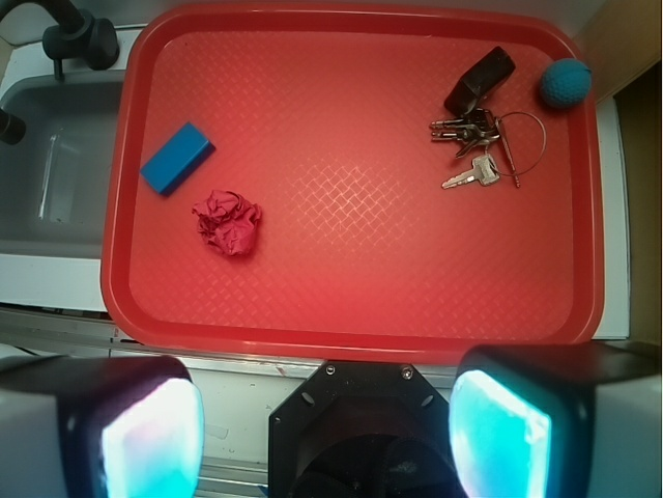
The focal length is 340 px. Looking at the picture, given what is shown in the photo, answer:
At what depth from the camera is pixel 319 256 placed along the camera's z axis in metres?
0.288

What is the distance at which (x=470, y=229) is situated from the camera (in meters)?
0.285

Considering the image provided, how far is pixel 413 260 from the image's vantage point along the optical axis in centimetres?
28.5

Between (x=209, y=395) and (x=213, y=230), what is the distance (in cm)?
13.7

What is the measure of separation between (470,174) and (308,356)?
202 mm

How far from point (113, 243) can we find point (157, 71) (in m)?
0.167

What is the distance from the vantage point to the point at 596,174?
27.1cm

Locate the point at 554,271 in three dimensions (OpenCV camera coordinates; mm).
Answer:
(203, 15, 279)

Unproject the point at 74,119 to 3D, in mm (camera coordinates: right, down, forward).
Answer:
(-242, -135, 325)

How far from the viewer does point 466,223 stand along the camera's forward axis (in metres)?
0.286

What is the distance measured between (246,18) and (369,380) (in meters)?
0.333

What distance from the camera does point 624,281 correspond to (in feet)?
0.917

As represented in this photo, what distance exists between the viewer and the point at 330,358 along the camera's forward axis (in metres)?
0.263

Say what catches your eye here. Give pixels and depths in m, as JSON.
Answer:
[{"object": "ball", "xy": [566, 84], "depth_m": 0.262}, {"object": "keys", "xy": [484, 171], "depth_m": 0.283}, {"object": "black box", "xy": [481, 80], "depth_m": 0.257}, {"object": "tray", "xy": [352, 338], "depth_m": 0.273}]

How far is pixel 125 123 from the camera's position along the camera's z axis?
291 mm
